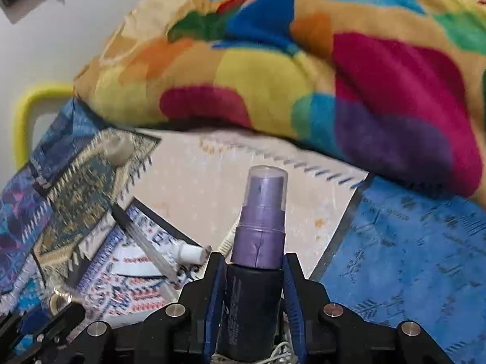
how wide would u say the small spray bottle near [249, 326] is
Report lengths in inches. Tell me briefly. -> Approximately 0.9in.
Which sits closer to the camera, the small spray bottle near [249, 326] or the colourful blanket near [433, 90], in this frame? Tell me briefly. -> The small spray bottle.
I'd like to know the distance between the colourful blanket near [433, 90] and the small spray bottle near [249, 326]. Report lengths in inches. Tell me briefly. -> 9.0in
